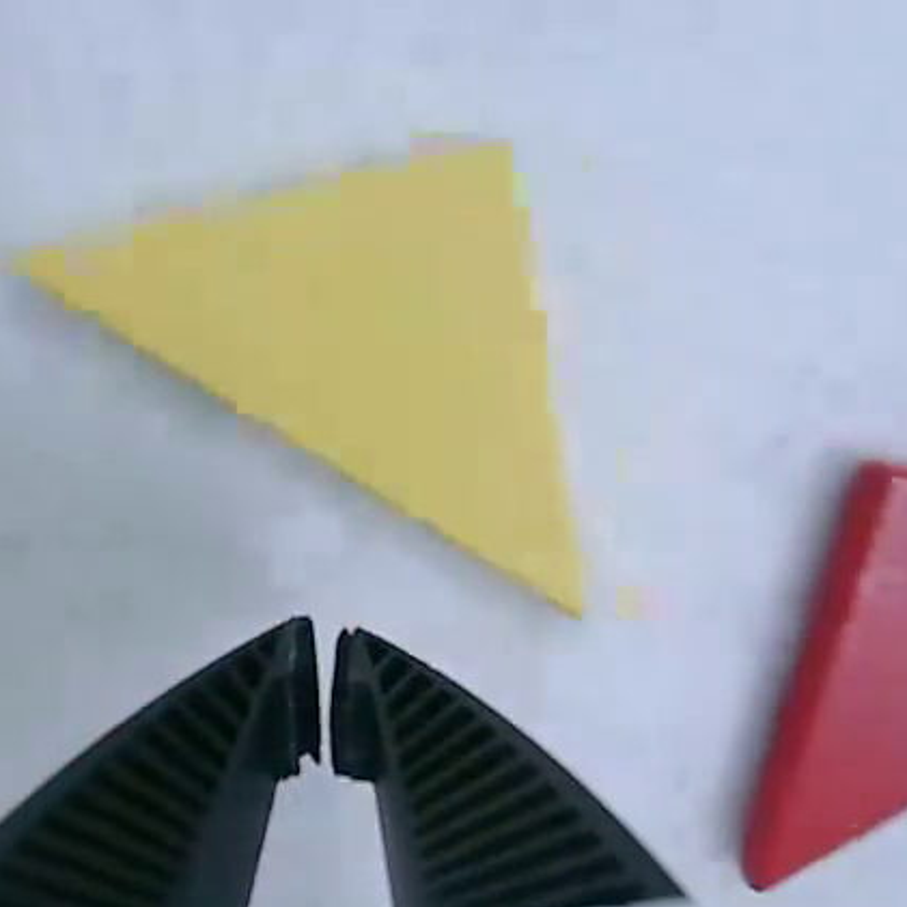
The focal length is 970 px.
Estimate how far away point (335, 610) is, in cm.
14.9
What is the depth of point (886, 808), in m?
0.152
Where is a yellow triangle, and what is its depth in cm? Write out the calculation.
Pixel: (382, 369)
Edge pixels: (291, 445), (473, 145)
Apparent size = √((473 - 291)² + (445 - 145)²) = 351 px
True size ≈ 4.9 cm
Distance = focal length · true size / apparent size = 970 · 4.9 / 351 = 13.5 cm
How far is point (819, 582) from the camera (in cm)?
14.7
